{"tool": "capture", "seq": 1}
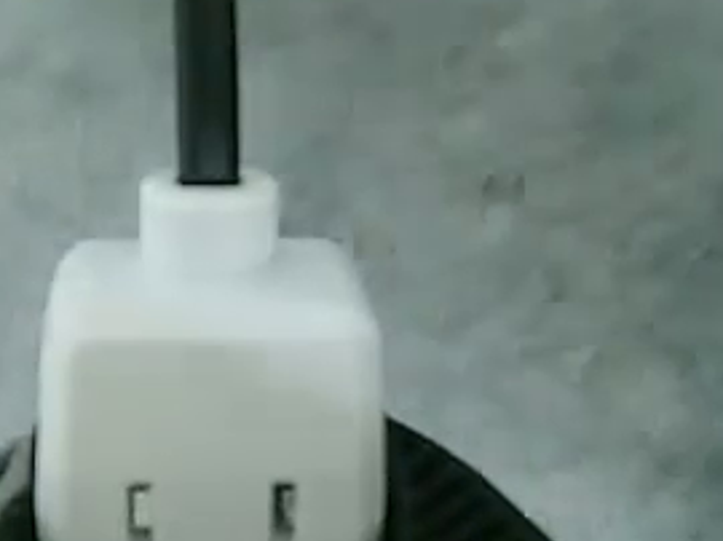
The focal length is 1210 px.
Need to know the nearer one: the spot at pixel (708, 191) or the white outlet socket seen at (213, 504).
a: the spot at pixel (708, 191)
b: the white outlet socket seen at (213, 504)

b

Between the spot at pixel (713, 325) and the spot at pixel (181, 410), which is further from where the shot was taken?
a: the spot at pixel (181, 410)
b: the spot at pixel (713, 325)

b

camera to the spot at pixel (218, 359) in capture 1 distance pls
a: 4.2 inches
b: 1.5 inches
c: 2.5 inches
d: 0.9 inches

a

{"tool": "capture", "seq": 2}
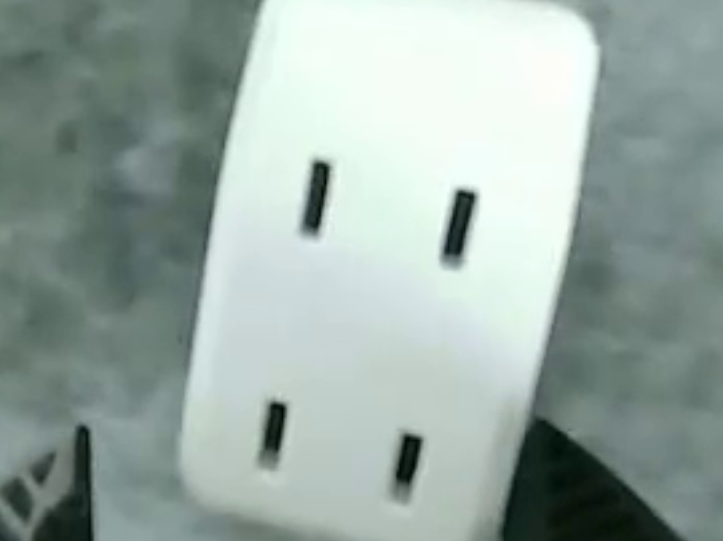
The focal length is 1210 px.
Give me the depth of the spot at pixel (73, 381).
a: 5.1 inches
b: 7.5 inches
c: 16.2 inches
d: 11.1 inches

a

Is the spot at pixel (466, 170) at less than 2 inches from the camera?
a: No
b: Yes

a

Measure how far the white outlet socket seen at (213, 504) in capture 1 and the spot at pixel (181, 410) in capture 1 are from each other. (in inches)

0.4 inches

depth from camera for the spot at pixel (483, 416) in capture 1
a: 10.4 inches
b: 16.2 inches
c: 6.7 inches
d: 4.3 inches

a

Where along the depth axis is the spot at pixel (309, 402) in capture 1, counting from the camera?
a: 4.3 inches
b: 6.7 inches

a

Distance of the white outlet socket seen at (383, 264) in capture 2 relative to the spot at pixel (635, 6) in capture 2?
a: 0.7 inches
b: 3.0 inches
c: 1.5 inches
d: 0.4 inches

c

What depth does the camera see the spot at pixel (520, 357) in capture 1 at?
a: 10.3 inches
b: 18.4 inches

a

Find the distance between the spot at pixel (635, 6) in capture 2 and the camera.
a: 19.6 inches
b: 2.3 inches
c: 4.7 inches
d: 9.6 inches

c

